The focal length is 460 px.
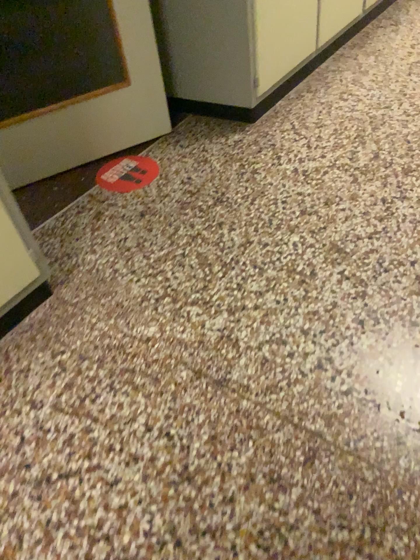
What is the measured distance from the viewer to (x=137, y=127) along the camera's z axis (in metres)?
2.25

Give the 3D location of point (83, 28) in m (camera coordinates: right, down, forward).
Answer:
(-0.65, -1.27, 2.39)

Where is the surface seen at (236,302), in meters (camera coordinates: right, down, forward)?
(0.09, 0.09, 1.54)

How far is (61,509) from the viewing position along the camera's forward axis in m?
1.13

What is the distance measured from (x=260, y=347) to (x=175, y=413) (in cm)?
32

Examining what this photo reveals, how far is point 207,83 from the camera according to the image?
227 centimetres

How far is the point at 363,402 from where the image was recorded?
1.25 m

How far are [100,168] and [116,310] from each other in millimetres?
929

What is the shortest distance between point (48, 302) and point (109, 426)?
0.56m

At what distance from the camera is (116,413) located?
1298 millimetres

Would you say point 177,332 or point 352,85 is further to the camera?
point 352,85

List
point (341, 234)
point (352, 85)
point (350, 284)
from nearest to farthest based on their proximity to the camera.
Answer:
point (350, 284) → point (341, 234) → point (352, 85)

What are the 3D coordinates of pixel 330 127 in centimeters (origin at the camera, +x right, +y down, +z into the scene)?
(60, -72, 228)

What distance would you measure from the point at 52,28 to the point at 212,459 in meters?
2.41

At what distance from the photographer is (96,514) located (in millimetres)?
1118

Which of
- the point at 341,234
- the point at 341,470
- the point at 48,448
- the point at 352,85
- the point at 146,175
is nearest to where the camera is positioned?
the point at 341,470

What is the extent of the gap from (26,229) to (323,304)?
3.18 ft

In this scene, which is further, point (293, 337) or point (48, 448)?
point (293, 337)

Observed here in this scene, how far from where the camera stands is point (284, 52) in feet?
7.57

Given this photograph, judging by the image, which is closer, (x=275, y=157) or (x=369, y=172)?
(x=369, y=172)

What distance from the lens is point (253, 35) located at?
2.05 m

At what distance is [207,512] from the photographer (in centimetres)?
109

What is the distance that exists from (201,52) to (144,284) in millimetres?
1220
